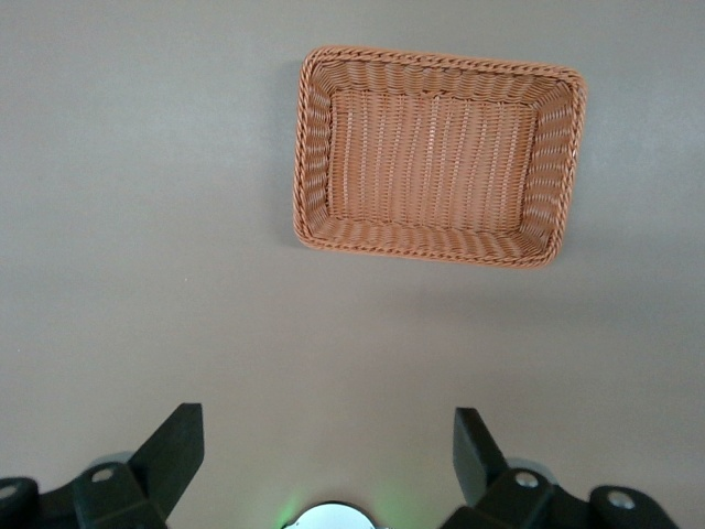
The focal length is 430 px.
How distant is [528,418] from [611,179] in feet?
1.243

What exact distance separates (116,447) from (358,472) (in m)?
0.405

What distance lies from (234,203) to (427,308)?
0.320 meters

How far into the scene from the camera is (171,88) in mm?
576

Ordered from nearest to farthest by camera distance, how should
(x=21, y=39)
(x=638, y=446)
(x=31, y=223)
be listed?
(x=21, y=39), (x=31, y=223), (x=638, y=446)

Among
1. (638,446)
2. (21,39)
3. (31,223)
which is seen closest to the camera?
(21,39)

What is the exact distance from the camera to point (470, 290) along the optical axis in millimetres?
627

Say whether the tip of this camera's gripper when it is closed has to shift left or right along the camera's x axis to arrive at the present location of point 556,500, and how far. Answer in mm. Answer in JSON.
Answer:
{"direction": "right", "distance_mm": 58}

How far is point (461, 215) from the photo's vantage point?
23.61 inches

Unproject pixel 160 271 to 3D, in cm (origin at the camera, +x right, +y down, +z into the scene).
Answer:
(-29.2, 0.3, 63.4)

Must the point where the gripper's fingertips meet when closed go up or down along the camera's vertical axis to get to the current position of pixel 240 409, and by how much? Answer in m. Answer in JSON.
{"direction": "down", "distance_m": 0.162}

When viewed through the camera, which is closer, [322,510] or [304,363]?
[304,363]

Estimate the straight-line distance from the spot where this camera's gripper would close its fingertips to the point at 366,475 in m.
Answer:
0.606

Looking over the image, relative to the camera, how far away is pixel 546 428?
0.674 metres

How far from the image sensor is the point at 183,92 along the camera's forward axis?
576 millimetres

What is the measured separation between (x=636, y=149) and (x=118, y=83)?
0.711 m

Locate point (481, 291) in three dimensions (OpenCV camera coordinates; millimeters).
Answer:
(185, 33, 627)

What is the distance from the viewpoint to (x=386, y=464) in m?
0.696

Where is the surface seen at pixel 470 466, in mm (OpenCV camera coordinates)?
(35, 60, 129)

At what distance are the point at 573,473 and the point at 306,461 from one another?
436 millimetres

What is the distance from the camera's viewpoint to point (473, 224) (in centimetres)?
60.2

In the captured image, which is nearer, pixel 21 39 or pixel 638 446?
pixel 21 39

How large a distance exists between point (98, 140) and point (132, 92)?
0.278ft

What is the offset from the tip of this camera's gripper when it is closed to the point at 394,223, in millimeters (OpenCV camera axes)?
(65, -127, 440)

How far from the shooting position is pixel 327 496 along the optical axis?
0.714m

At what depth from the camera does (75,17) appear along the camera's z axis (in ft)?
1.833
